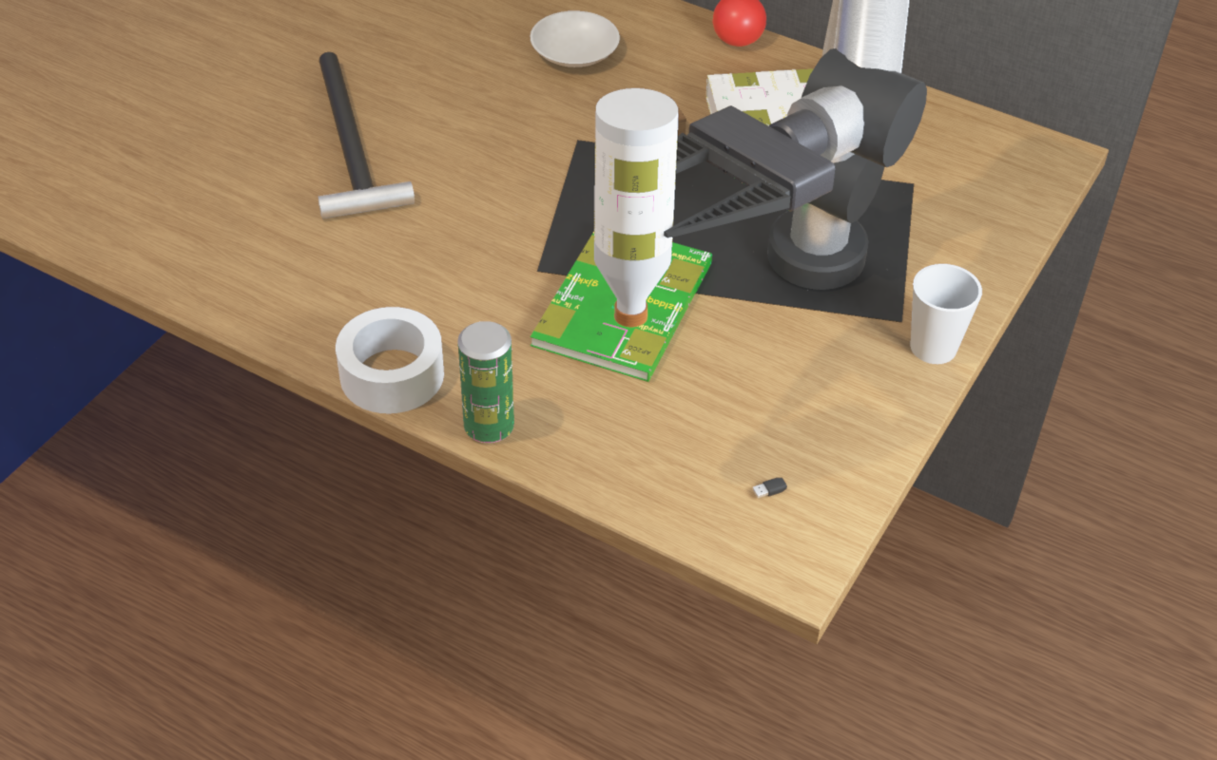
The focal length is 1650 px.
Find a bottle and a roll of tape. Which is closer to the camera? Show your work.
Bottle: at (634, 195), depth: about 137.9 cm
Roll of tape: at (392, 383), depth: about 170.5 cm
Compare the depths: 137.9 < 170.5
Closer to the camera: bottle
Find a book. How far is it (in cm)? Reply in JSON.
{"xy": [593, 324], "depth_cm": 181.2}
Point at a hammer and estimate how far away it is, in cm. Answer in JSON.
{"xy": [354, 156], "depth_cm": 198.4}
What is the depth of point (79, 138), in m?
2.04
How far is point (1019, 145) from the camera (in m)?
2.06
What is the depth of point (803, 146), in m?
1.50
